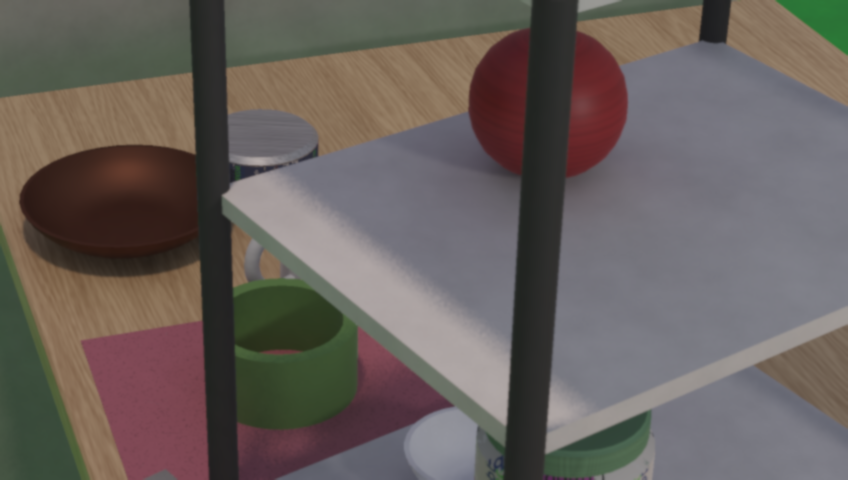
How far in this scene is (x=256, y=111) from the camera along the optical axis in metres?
1.389

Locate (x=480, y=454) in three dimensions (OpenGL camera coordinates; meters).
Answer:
(0.026, -0.098, -0.855)

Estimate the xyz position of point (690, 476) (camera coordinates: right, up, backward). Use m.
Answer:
(0.152, -0.135, -1.060)

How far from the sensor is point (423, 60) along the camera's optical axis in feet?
5.104

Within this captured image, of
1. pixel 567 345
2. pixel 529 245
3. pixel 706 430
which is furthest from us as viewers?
pixel 706 430

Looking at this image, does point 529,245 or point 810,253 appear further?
point 810,253

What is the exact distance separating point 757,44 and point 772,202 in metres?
0.694

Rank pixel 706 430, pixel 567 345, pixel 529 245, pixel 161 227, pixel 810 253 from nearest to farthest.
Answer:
pixel 529 245, pixel 567 345, pixel 810 253, pixel 706 430, pixel 161 227

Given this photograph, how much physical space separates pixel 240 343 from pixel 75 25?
0.488m

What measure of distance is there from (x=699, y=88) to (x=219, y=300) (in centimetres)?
29.8

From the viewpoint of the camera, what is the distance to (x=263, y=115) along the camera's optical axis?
4.539 feet

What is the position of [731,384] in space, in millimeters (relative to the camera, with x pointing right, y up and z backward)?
(188, -88, -1140)

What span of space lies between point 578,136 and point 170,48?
75.0cm

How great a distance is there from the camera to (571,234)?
90.0cm

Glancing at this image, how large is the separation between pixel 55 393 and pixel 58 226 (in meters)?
0.169

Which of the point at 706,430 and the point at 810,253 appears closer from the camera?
the point at 810,253

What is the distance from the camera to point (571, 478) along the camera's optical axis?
83.0 cm

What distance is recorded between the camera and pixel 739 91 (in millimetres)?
1042

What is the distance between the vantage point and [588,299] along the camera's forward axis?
85.0 centimetres

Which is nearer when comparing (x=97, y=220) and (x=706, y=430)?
(x=706, y=430)

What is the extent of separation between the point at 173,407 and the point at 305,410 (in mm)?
83

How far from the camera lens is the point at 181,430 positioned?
1.102 metres

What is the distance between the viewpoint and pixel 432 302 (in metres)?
0.844
